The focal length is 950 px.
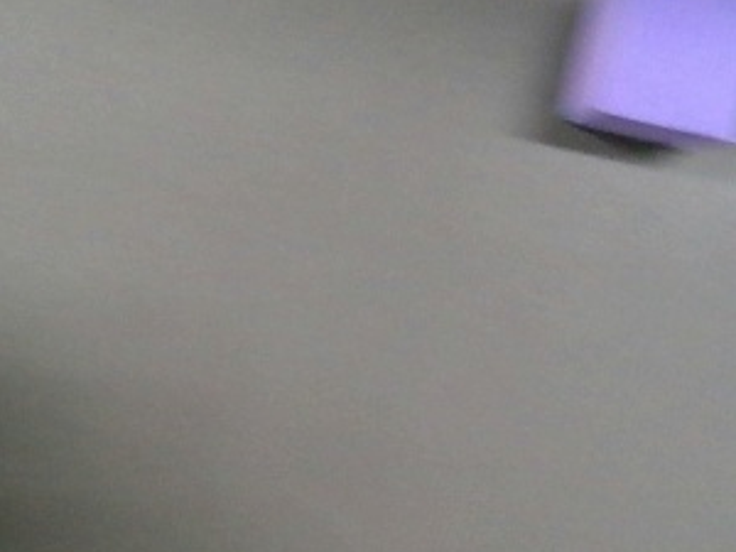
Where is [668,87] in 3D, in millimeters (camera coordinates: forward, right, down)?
(407, 125, -78)

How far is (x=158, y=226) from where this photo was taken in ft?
1.51

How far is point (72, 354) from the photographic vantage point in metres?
0.47

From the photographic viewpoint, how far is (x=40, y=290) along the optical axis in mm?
462

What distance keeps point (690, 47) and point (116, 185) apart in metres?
0.27

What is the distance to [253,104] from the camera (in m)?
0.46

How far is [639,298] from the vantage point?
47.0cm

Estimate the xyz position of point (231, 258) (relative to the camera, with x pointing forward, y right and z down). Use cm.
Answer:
(46.3, -6.7, -0.8)

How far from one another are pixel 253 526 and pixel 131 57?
23.9 centimetres

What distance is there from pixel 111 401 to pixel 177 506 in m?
0.06

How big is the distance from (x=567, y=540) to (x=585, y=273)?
0.444ft

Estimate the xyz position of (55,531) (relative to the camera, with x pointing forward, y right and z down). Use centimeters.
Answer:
(47.2, -16.1, 13.1)

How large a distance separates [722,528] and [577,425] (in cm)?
9.1

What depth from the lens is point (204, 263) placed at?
463 mm

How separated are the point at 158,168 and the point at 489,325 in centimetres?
17.8

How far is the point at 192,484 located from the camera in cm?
47.1

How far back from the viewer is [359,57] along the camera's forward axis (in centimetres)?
45.8

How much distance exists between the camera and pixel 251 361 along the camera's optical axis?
0.47 m
